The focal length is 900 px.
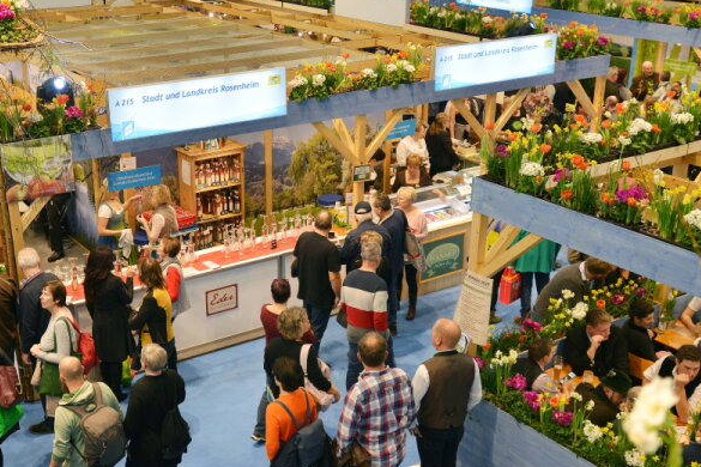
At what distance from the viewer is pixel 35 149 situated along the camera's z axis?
21.0 feet

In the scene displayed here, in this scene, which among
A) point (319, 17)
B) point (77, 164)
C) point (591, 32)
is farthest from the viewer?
point (319, 17)

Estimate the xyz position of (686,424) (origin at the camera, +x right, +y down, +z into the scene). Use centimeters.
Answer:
(193, 111, 539)

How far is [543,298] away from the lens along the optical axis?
618 cm

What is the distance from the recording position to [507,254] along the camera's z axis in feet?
18.3

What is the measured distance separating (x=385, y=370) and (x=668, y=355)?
209 cm

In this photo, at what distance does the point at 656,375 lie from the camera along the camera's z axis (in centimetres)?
558

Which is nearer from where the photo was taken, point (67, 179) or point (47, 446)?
point (47, 446)

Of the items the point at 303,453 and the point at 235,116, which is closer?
the point at 303,453

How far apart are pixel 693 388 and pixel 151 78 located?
16.5 ft

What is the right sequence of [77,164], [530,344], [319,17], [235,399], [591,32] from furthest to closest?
1. [319,17]
2. [591,32]
3. [77,164]
4. [235,399]
5. [530,344]

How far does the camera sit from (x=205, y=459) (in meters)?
5.96

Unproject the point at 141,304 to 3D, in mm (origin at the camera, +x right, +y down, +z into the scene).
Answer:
(-1408, 481, 5936)

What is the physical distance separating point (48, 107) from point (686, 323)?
494 cm

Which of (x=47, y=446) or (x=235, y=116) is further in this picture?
(x=235, y=116)

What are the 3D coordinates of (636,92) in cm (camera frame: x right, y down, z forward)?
(372, -184, 1217)

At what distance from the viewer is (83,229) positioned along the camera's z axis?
8.93m

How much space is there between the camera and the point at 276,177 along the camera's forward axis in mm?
9753

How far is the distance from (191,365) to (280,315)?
241 cm

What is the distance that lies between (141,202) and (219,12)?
18.3ft

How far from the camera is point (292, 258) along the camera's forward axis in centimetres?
770

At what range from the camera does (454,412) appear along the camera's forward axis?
5.04m

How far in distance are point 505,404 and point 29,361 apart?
333cm
